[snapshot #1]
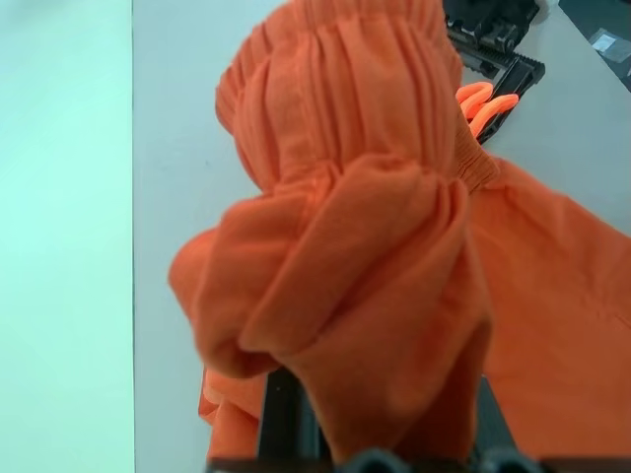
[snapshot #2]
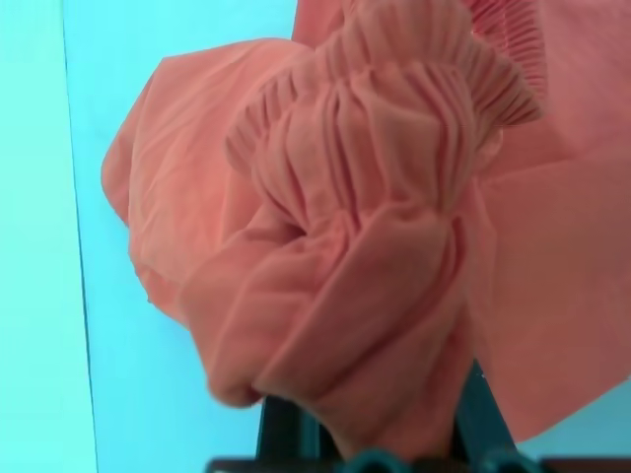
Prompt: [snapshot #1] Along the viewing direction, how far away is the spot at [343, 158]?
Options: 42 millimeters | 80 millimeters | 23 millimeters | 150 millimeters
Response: 80 millimeters

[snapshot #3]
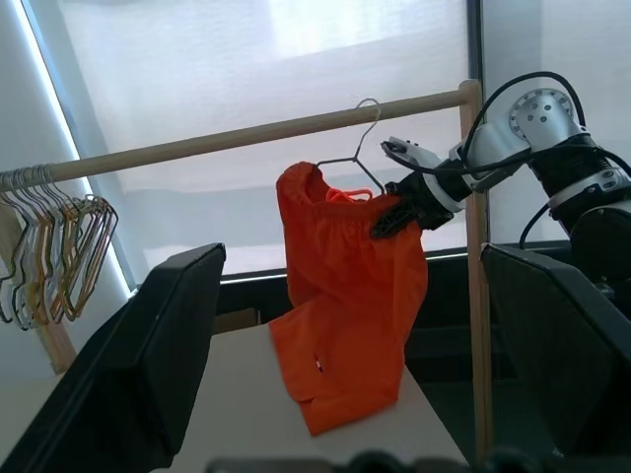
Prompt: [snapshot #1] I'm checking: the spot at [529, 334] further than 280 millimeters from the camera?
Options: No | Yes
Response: No

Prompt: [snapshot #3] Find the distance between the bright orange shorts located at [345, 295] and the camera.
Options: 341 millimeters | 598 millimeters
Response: 598 millimeters

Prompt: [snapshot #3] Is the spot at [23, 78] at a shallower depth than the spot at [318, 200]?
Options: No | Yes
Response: No

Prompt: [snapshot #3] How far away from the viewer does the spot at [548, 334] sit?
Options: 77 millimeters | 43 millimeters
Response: 77 millimeters

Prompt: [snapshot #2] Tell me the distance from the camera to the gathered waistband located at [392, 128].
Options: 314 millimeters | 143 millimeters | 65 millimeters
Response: 65 millimeters

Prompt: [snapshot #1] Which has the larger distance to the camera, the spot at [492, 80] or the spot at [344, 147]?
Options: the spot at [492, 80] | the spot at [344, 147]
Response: the spot at [492, 80]

